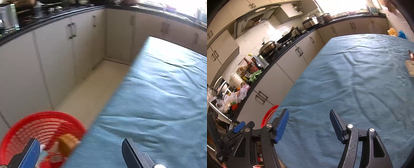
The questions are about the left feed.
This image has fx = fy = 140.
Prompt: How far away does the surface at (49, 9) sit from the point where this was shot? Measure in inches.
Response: 36.2

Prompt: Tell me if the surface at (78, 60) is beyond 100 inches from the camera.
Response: no

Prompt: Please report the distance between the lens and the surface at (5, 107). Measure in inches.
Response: 24.3

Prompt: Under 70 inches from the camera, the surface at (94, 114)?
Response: yes

